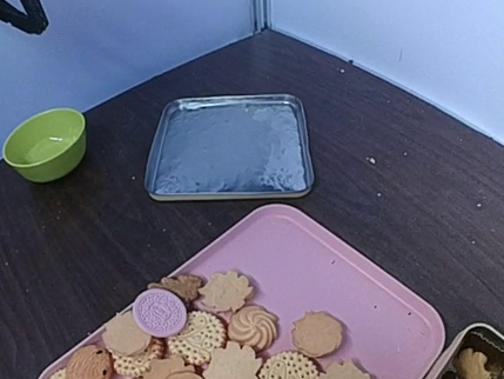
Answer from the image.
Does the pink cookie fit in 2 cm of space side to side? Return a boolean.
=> false
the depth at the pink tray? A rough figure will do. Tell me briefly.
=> The depth is 36 cm.
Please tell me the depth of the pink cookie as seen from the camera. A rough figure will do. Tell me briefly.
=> Around 31 cm.
